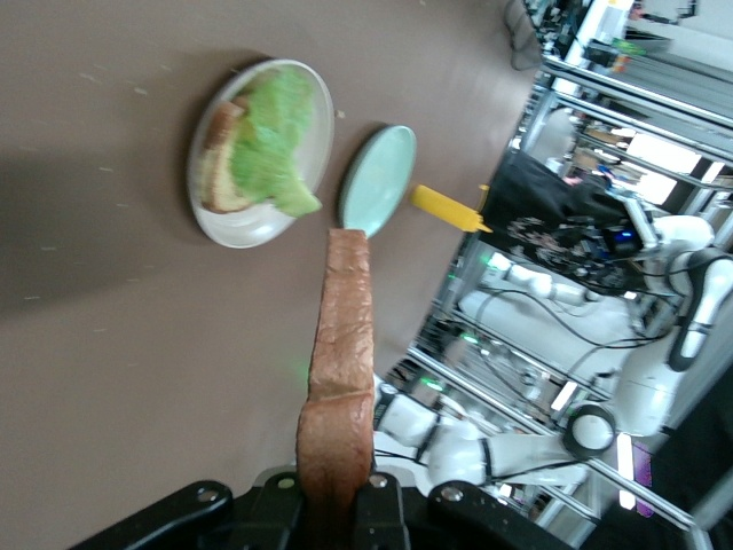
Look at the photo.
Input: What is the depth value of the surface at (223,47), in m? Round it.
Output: 0.38 m
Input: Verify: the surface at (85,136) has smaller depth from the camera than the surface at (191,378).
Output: Yep
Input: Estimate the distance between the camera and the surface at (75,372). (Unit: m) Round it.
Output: 0.41 m
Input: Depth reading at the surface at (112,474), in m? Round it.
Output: 0.53 m
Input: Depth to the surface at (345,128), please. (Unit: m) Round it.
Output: 0.60 m
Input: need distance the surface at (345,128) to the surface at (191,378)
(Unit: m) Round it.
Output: 0.39 m
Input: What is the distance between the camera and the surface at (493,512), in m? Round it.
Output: 0.10 m
